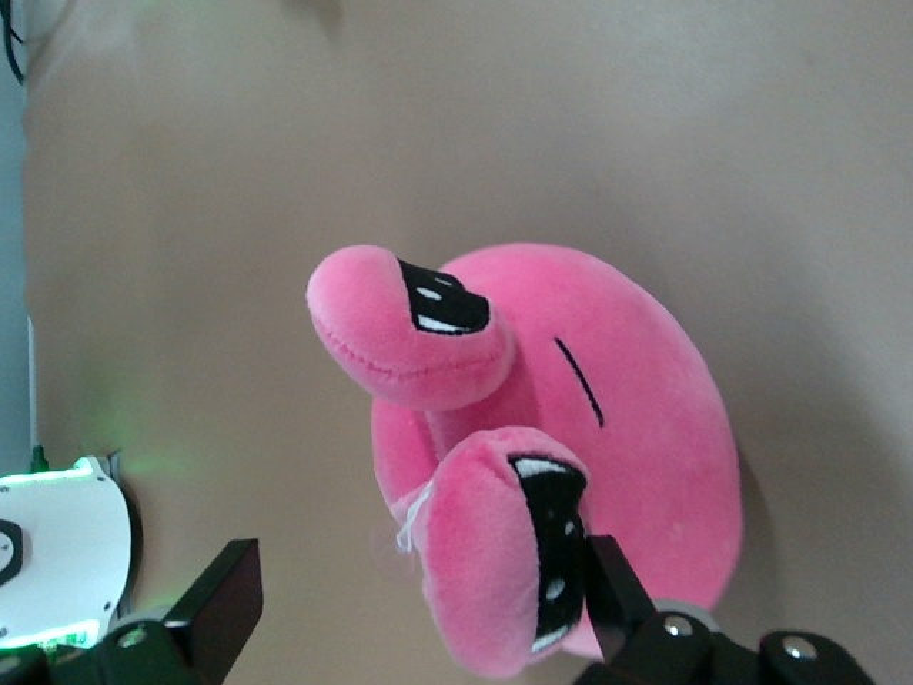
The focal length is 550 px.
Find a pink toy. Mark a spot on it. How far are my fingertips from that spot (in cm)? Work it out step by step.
Where the fingertips would meet: pixel (423, 545), depth ≈ 16.4 cm
Pink toy: pixel (549, 413), depth ≈ 17.6 cm
Ahead = object depth − fingertip depth = 17.6 − 16.4 = 1.2 cm
Right of the fingertips ≈ 3.9 cm
Down from the fingertips ≈ -3.8 cm
Total distance = √(ahead² + right² + down²) = √(1.2² + 3.9² + (-3.8)²) = 5.6 cm
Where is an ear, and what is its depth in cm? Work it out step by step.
Location: (417, 338)
Opposite edges: (308, 293), (506, 373)
Apparent size = √((506 − 308)² + (373 − 293)²) = 214 px
Actual size ≈ 6.2 cm
Depth = focal length × actual size / apparent size = 550 × 6.2 / 214 = 15.9 cm
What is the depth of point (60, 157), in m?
0.769
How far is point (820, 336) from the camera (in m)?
0.255
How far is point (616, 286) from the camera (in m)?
0.220
